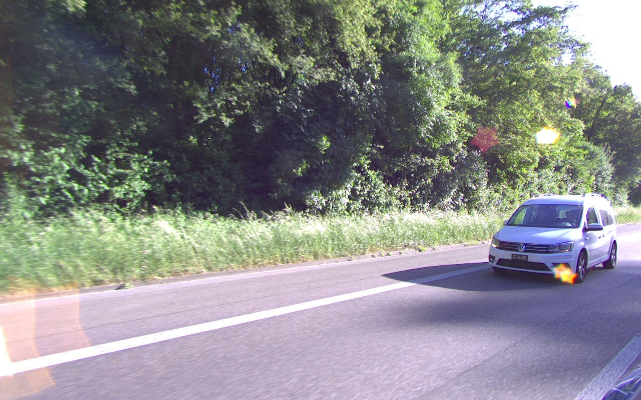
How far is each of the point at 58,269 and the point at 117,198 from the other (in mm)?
5051

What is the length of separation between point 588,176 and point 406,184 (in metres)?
31.0

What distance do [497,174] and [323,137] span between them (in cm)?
1724

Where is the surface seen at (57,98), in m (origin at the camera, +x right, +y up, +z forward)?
(-6.63, 2.48, 9.52)

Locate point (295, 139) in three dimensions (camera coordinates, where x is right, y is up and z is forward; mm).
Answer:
(-868, 2017, 12943)

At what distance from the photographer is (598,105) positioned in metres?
47.4

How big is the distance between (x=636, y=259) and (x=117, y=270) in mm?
13023

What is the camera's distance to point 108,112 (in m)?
10.2

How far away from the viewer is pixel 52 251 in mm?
7016

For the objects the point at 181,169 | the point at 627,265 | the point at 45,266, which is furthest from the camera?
the point at 181,169

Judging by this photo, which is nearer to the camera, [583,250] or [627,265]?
[583,250]

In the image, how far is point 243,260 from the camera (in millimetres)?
8516

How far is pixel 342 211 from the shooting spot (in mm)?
14604

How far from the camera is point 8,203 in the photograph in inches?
340

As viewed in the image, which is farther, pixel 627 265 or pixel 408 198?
pixel 408 198

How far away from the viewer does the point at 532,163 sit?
84.4ft

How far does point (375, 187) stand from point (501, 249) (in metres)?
8.48

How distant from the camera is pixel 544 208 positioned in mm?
9408

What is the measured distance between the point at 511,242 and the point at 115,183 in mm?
10138

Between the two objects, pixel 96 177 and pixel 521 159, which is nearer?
pixel 96 177

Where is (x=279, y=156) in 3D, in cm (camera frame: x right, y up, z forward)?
(-138, 138, 1242)

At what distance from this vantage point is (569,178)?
34.8 meters

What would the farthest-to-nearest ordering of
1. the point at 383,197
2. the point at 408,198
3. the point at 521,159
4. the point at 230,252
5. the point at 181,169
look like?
the point at 521,159
the point at 408,198
the point at 383,197
the point at 181,169
the point at 230,252
